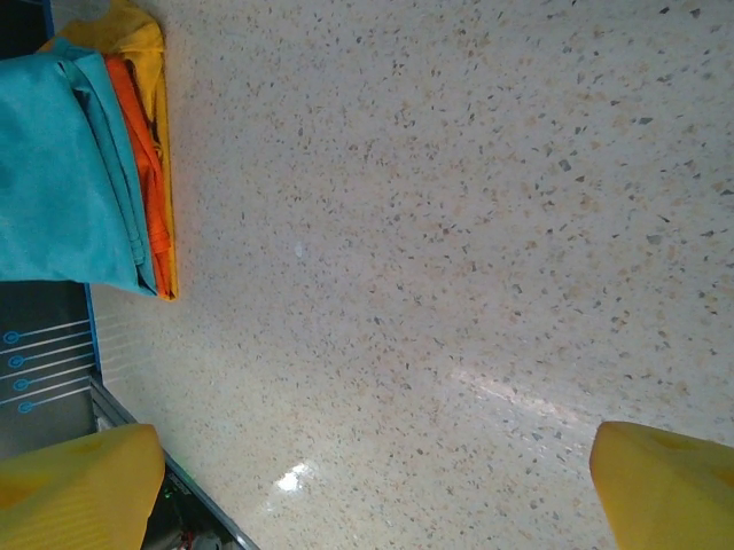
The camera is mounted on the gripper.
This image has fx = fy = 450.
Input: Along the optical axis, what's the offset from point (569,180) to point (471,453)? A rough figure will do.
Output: 0.05 m
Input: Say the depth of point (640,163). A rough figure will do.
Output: 0.15 m
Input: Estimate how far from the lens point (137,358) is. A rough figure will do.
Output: 0.53 m
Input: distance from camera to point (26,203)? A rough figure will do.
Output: 0.37 m
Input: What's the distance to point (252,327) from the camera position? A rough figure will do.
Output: 0.34 m
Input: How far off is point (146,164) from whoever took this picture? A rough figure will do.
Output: 0.37 m
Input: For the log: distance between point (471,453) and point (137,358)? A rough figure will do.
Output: 0.45 m
